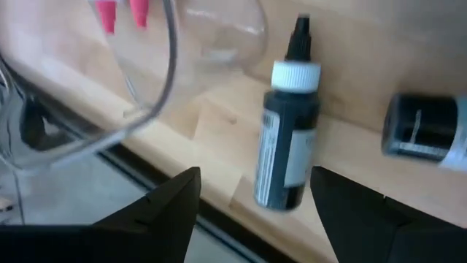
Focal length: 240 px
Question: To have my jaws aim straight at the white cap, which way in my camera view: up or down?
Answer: up

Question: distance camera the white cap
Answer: about 13.3 centimeters

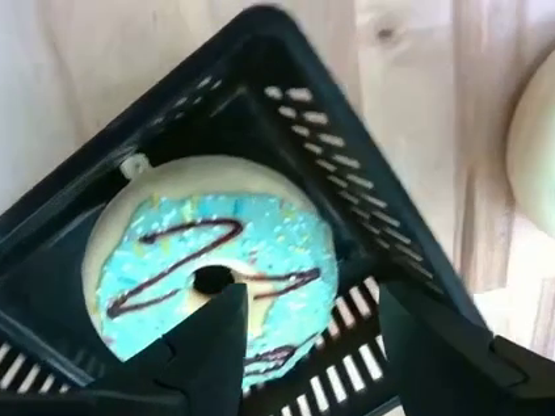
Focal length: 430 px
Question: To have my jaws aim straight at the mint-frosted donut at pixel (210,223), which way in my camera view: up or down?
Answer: up

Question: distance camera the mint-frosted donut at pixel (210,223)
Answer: about 10.2 centimeters

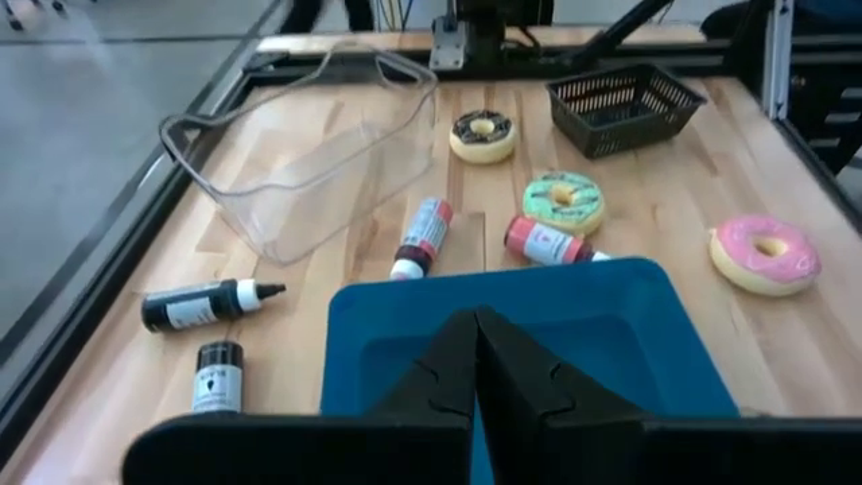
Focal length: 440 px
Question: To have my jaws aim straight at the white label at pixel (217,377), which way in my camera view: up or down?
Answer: down

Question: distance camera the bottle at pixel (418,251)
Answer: about 40.2 centimeters

